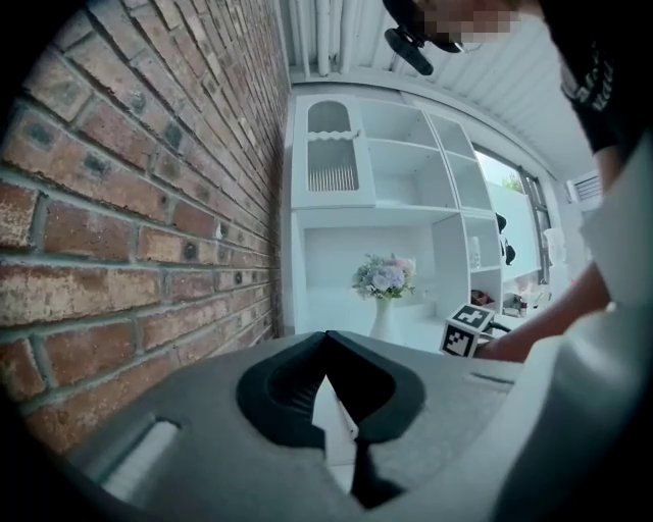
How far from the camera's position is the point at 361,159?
519mm

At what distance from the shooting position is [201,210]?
24.4 centimetres

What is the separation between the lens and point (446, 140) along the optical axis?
2.325ft

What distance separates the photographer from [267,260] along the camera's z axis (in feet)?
2.044

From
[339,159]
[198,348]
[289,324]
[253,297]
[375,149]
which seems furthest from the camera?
[289,324]

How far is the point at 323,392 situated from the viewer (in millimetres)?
294

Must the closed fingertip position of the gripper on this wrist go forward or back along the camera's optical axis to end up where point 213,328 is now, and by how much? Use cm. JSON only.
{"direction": "forward", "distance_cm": 15.2}

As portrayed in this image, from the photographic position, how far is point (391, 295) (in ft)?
1.283

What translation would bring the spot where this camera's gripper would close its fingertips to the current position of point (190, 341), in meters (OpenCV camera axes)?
(-0.236, 0.089, 0.083)

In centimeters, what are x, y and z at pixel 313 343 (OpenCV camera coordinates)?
(-0.7, 5.6, 9.2)

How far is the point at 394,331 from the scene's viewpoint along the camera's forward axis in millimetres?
406

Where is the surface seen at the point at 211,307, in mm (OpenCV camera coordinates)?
(-230, 103, 265)

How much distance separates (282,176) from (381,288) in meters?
0.828

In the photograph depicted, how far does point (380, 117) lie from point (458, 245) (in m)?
0.800

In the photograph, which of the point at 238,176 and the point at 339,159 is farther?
the point at 339,159

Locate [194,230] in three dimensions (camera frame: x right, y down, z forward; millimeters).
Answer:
(-235, -47, 228)

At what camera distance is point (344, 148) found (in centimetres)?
52.8

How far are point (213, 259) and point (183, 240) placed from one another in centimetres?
9.0

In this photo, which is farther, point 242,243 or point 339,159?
point 339,159

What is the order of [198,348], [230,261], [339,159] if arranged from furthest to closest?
[339,159], [230,261], [198,348]

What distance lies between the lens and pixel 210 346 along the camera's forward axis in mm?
242

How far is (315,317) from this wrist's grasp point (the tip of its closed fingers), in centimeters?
70.6

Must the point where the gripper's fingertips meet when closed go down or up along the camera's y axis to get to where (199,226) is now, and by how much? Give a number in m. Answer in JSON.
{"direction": "up", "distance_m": 0.111}

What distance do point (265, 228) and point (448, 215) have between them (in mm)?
801

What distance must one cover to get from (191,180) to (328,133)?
1.806 feet

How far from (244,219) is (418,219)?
2.368ft

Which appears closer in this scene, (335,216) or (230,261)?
(230,261)
